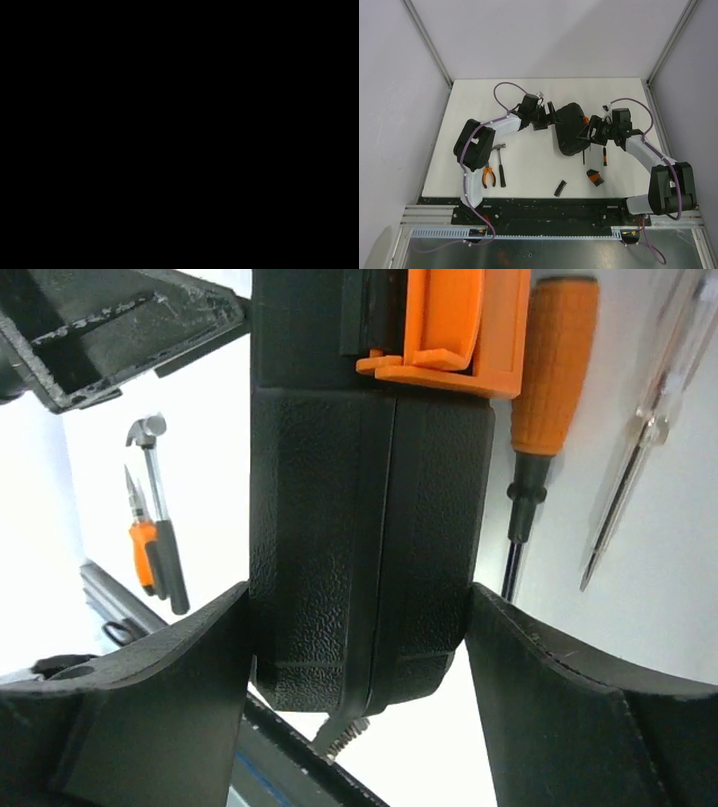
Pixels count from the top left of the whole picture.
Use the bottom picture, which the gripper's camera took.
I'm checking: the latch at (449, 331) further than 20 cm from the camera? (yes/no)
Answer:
no
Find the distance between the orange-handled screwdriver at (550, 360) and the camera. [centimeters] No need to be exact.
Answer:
The z-distance from the camera to the orange-handled screwdriver at (550, 360) is 17 cm.
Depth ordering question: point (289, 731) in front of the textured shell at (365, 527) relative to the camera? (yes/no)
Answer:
no
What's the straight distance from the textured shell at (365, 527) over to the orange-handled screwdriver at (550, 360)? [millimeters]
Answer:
The 3D distance between the textured shell at (365, 527) and the orange-handled screwdriver at (550, 360) comes to 112 mm.
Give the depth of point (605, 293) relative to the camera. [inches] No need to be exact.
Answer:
The camera sees point (605, 293) at a depth of 7 in.
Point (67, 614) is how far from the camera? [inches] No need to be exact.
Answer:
The camera sees point (67, 614) at a depth of 32 in.
